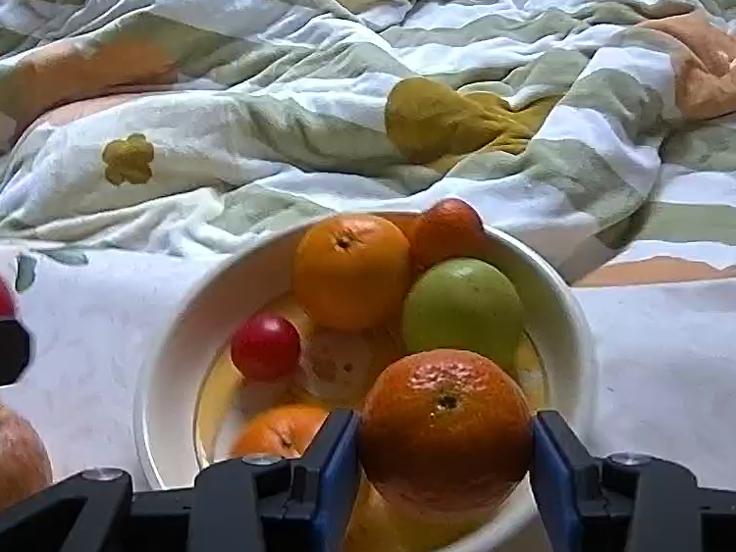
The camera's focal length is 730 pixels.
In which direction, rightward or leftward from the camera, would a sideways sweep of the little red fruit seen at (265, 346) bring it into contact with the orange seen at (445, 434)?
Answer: rightward
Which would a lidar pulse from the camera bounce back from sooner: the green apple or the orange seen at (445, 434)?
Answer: the orange
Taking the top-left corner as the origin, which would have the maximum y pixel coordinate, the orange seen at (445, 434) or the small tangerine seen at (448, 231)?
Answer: the orange
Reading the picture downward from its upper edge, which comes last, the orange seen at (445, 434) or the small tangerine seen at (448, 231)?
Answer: the orange
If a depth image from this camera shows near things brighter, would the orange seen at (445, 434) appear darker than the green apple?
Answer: no
